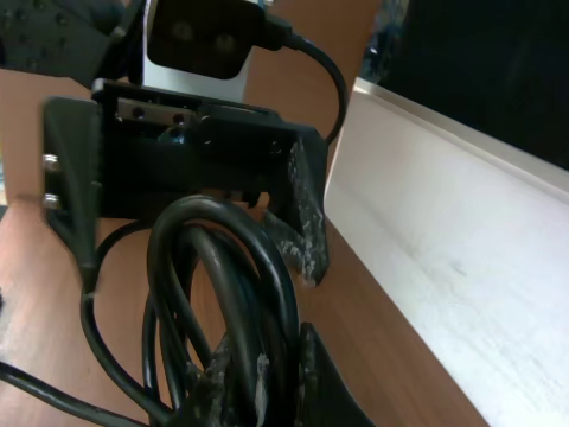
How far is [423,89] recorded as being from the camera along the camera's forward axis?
103.1cm

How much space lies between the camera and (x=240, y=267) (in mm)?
89

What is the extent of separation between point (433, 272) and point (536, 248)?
211mm

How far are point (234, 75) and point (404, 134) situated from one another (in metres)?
0.734

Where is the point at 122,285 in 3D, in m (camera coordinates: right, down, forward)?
(-0.302, 0.134, 0.707)

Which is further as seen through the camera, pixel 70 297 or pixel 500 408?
pixel 70 297

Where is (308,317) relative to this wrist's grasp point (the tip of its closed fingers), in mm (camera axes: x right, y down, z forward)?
(49, 168, 657)

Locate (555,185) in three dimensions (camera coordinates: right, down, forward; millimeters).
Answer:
(386, -40, 555)

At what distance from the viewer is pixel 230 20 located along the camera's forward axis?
16.0cm

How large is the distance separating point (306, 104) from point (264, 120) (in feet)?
2.745

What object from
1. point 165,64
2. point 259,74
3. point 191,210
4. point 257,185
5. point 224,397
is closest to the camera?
point 224,397

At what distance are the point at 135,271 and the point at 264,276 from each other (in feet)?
2.392

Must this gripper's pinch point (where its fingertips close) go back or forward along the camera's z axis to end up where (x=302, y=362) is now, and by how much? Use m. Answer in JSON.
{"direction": "back", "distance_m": 0.020}

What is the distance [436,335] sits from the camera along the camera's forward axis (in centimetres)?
73.8

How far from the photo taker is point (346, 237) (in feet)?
3.443

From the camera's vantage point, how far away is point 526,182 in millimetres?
589

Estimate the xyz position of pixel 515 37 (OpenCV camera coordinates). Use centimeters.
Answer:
(64.1, -49.0, 107.6)

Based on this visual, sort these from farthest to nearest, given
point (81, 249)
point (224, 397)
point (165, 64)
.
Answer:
point (165, 64) > point (81, 249) > point (224, 397)

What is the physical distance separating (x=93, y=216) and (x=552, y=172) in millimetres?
646

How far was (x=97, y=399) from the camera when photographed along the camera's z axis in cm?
50.9

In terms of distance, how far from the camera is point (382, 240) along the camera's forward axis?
90.6 centimetres

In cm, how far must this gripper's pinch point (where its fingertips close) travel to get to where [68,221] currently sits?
12.1

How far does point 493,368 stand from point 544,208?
10.52 inches

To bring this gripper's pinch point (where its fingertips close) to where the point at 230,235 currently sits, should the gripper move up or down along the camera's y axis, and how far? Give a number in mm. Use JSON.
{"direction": "up", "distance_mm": 29}

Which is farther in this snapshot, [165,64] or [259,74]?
[259,74]

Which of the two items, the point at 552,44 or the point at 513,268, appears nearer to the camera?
the point at 513,268

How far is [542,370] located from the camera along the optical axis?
21.77 inches
